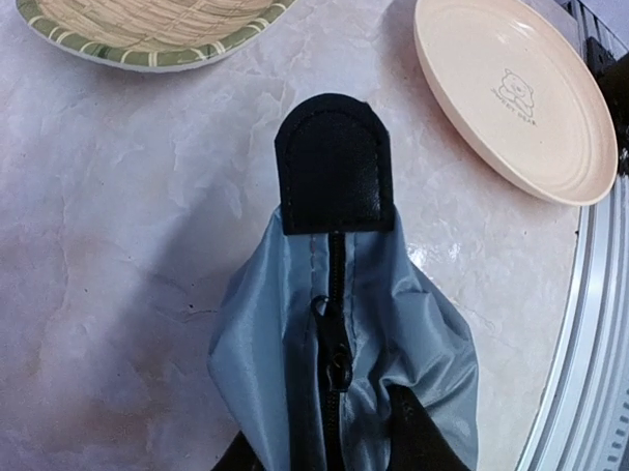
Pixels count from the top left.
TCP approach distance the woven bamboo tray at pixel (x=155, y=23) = 5.4 inches
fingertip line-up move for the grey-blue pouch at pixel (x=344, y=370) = 0.1 inches right / 0.8 inches up
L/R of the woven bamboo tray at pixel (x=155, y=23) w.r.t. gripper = Left
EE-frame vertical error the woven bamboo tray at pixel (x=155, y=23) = 4.5 inches up
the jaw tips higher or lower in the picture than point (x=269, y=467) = Higher
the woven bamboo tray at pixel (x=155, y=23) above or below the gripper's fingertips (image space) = Above
